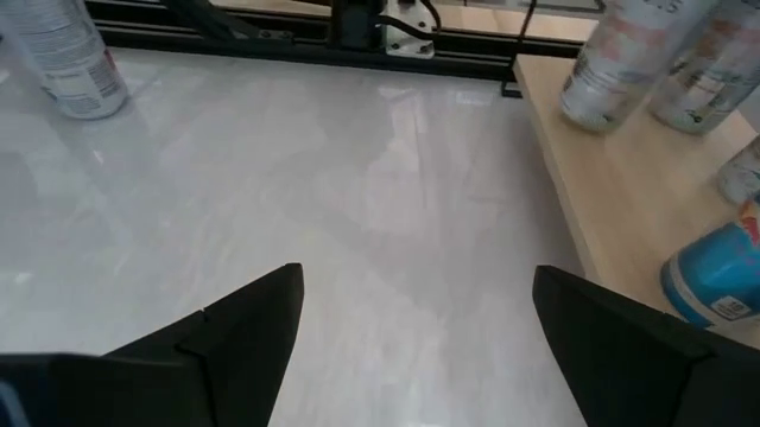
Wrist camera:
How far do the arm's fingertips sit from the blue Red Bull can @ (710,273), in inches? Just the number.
7
